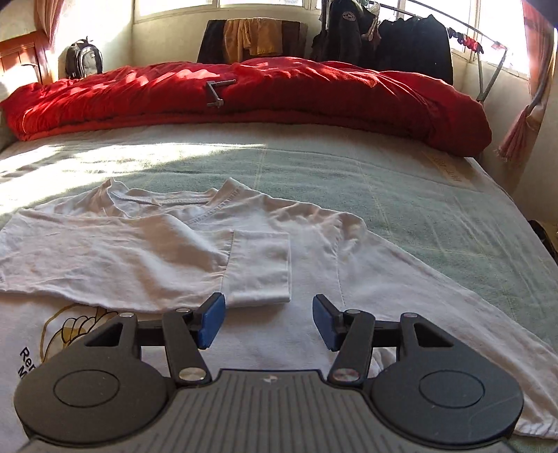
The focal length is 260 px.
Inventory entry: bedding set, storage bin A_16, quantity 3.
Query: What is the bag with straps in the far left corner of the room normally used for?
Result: Carrying belongings on the back.
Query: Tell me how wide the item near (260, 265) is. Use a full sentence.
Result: The span of the item near (260, 265) from edge to edge is 2.1 inches.
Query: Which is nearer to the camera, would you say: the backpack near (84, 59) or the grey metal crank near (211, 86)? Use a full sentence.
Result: Weighing the backpack near (84, 59) against the grey metal crank near (211, 86) for camera distance, the nearer is the grey metal crank.
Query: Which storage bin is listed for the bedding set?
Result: The bedding set is listed in storage bin A_16.
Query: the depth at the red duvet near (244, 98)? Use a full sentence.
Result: Along the camera's viewing axis, the red duvet near (244, 98) is 21.2 inches out.
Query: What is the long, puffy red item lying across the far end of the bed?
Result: It is a bunched-up red duvet.
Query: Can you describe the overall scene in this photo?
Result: A black gripper is held over a bed covered with a grey-green sheet and a crumpled pale grey cloth. A puffy red cover lies across the far end with a small grey metal object on top. Behind it are clothes, a bag, curtains and bright windows.
